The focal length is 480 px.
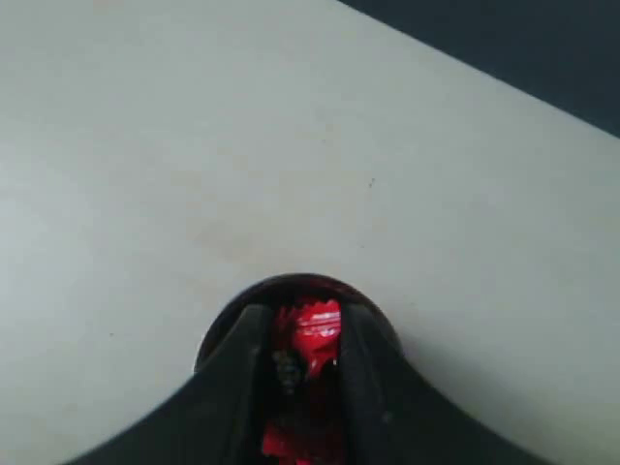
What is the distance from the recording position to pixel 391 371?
0.086 m

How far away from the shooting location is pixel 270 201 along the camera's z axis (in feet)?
0.812

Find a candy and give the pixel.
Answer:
(315, 320)

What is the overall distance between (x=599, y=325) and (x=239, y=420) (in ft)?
0.697

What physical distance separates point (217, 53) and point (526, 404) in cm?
24.3

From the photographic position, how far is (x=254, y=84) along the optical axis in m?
0.273

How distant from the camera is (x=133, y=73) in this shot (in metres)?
0.273

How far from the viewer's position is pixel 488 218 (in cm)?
24.9

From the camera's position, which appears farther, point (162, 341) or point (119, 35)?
point (119, 35)

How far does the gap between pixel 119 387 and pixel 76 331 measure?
33 mm

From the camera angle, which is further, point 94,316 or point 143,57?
point 143,57

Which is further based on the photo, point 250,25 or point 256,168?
point 250,25

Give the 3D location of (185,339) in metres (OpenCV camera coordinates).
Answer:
(-0.057, 0.059, 0.220)

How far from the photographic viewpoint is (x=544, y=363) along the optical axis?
0.735ft

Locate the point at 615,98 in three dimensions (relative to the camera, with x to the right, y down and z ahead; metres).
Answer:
(0.172, -0.063, 0.271)

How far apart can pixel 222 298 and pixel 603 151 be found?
0.221 m

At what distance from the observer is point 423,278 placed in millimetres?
236

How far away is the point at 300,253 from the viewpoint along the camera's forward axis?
0.238m
